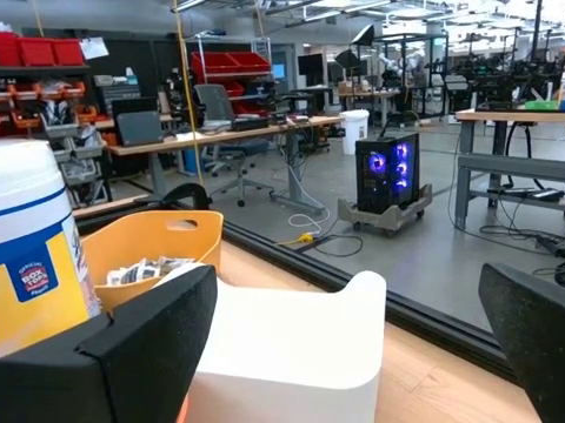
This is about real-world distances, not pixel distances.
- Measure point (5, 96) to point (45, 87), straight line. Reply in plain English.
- The direct distance between point (5, 96) and point (45, 87) works out to 0.24 metres.
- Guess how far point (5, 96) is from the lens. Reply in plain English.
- The camera sees point (5, 96) at a depth of 2.60 metres.
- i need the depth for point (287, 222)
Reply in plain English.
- The scene depth at point (287, 222) is 3.18 metres.
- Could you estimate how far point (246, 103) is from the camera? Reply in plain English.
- Point (246, 103) sits 3.50 metres from the camera.
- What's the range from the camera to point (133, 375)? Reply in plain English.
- The z-distance from the camera to point (133, 375) is 0.07 metres.
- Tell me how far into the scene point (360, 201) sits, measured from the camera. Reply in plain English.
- From the lens, point (360, 201) is about 3.03 metres away.
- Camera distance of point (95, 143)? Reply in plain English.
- The depth of point (95, 143) is 2.69 metres.
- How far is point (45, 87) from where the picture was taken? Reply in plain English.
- The camera sees point (45, 87) at a depth of 2.67 metres.
